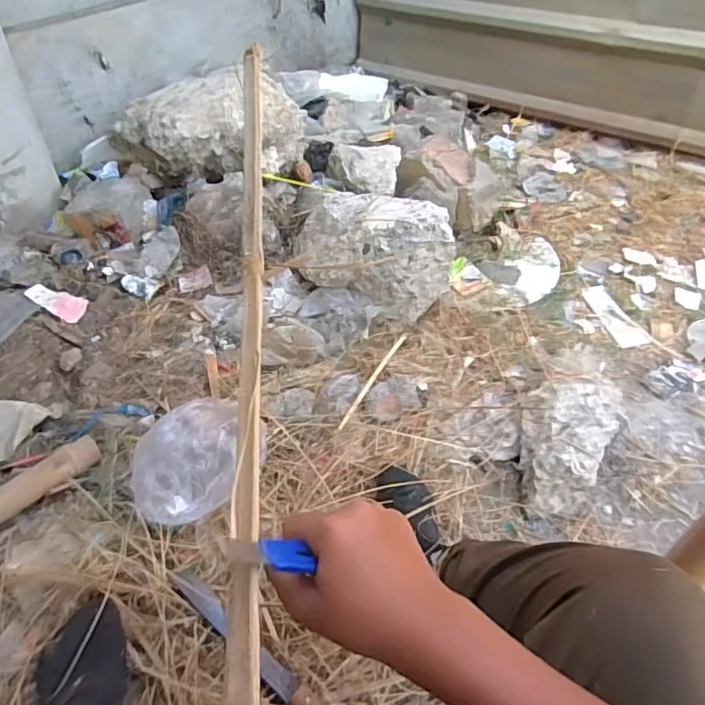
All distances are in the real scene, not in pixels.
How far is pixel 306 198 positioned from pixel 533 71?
3.329 ft

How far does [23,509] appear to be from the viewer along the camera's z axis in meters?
0.858

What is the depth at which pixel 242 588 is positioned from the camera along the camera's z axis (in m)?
0.334

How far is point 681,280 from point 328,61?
1.424m

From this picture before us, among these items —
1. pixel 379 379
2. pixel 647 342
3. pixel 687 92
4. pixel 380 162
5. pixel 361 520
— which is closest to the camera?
pixel 361 520

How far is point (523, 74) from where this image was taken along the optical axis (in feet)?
6.102

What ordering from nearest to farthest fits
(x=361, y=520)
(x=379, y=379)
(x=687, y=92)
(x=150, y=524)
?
(x=361, y=520) < (x=150, y=524) < (x=379, y=379) < (x=687, y=92)

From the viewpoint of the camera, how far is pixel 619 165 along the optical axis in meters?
1.686

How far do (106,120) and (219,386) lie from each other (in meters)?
0.908

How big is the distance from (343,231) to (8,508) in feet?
2.513

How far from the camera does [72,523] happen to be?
852 millimetres

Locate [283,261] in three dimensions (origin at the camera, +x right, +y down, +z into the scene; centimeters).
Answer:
(-16.1, -21.4, 129.3)

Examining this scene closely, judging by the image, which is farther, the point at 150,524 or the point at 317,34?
the point at 317,34

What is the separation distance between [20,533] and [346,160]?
3.525ft

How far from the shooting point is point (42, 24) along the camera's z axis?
4.073ft

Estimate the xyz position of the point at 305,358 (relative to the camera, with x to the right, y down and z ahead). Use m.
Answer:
(-0.094, 0.010, 1.100)

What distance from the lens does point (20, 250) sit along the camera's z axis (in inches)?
51.53

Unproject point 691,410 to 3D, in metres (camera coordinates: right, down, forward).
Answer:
(0.670, 0.113, 1.106)

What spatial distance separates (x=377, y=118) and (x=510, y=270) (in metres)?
0.704

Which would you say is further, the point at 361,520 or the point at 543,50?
the point at 543,50

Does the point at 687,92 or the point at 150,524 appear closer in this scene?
the point at 150,524

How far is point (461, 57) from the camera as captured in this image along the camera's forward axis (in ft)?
6.306

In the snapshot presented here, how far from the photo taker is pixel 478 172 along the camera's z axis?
1345 mm
